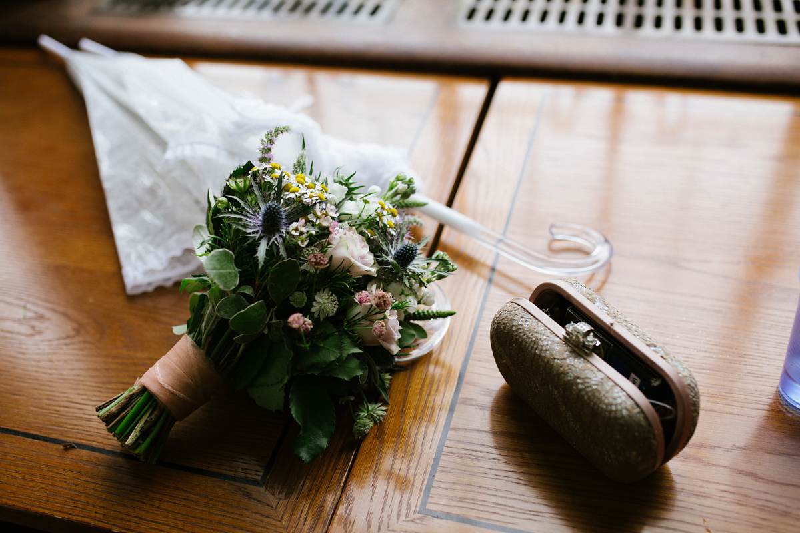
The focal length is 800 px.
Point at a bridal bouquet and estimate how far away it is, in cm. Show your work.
Position in the image: (291, 304)
Edges: (133, 451), (413, 189)
Span in pixels = sqrt((413 - 133)^2 + (451 - 189)^2) = 383 px
True span: about 29.8 cm
Distance from the camera = focal length * true span / span in pixels = 800 * 29.8 / 383 = 62.2 cm
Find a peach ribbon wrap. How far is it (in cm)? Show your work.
Position in the image: (183, 379)
Edges: (161, 403), (205, 354)
Span in pixels = sqrt((205 - 161)^2 + (403 - 354)^2) = 66 px
True span: about 5.1 cm
Distance from the camera = focal length * true span / span in pixels = 800 * 5.1 / 66 = 61.8 cm
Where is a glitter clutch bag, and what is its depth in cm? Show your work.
Position in the image: (596, 379)
Edges: (508, 302), (679, 451)
Span in pixels = sqrt((679 - 508)^2 + (451 - 302)^2) = 227 px
True span: about 16.1 cm
Distance from the camera = focal length * true span / span in pixels = 800 * 16.1 / 227 = 56.7 cm
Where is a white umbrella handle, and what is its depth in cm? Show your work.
Position in the image: (523, 252)
Edges: (411, 199), (607, 261)
Span in pixels = sqrt((607 - 411)^2 + (261 - 199)^2) = 206 px
True span: about 20.0 cm
Distance from the camera = focal length * true span / span in pixels = 800 * 20.0 / 206 = 77.7 cm
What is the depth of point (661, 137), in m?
0.88
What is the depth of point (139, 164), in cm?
90.0
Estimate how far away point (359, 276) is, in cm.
62.6
